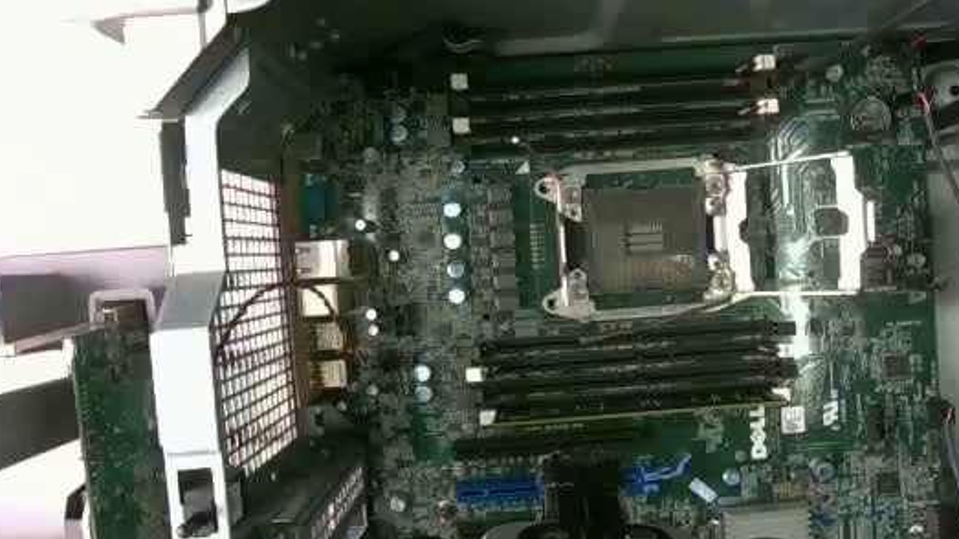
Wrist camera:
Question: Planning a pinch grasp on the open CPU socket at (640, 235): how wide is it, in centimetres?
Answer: 7.0 centimetres.

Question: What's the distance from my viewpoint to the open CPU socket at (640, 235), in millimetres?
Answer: 349 millimetres.

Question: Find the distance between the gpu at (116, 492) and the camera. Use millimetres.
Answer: 302 millimetres.

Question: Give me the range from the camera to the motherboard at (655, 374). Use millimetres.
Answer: 351 millimetres.

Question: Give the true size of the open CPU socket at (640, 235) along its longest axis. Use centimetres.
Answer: 13.9 centimetres.

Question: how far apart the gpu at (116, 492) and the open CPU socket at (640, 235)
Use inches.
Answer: 10.1 inches.

